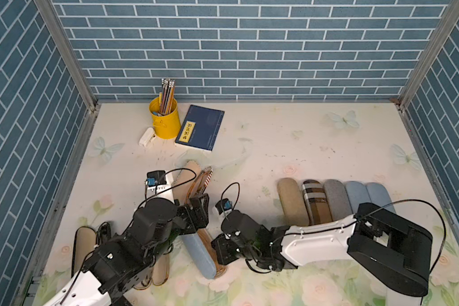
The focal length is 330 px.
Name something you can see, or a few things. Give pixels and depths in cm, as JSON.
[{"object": "yellow pen cup", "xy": [165, 127], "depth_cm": 106.4}, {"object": "dark blue book", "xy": [200, 126], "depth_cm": 114.3}, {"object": "white eraser sharpener", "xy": [148, 136], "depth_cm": 108.5}, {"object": "pencils in cup", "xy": [167, 83], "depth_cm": 104.3}]
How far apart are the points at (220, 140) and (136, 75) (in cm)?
38.4
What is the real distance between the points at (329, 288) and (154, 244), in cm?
49.3
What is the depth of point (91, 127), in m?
1.178
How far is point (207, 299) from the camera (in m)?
0.805
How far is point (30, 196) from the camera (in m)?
0.896
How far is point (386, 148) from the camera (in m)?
1.103
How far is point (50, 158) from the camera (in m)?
1.008
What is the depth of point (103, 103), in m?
1.234
